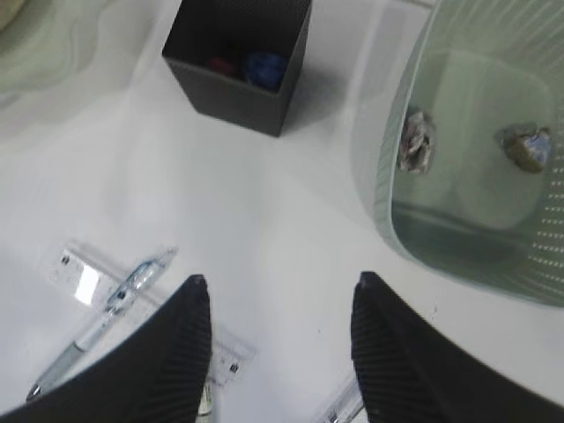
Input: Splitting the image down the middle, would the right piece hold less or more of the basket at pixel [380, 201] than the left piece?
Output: More
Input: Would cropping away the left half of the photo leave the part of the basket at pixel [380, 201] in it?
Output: Yes
